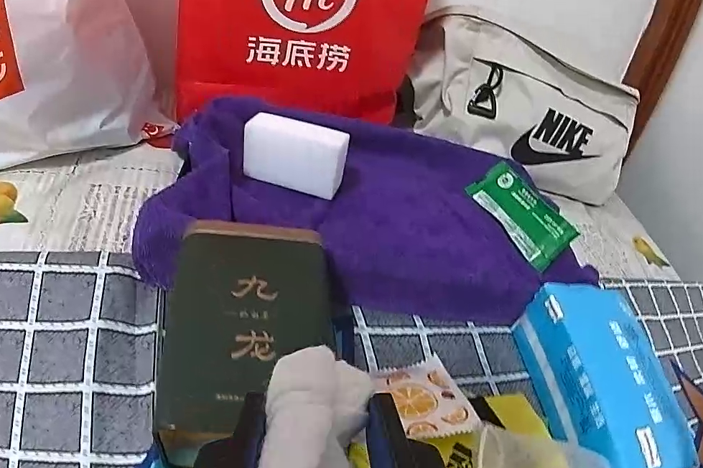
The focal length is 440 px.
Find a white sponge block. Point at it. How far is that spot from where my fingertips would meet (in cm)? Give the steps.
Where the fingertips would meet: pixel (315, 409), depth ≈ 13.1 cm
White sponge block: pixel (290, 153), depth ≈ 33.7 cm
Forward = object depth - fingertip depth = 33.7 - 13.1 = 20.6 cm
Right of the fingertips ≈ -2.0 cm
Down from the fingertips ≈ -14.7 cm
Total distance = sqrt(forward^2 + right^2 + down^2) = sqrt(20.6^2 + (-2.0)^2 + (-14.7)^2) = 25.4 cm
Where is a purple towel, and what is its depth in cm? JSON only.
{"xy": [410, 244], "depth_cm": 34.6}
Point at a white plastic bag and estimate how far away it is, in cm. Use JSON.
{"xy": [19, 49], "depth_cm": 22.7}
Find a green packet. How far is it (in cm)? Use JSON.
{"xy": [533, 225], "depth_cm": 37.5}
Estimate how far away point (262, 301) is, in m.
0.20
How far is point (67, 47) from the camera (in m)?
0.25
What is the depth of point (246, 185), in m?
0.36
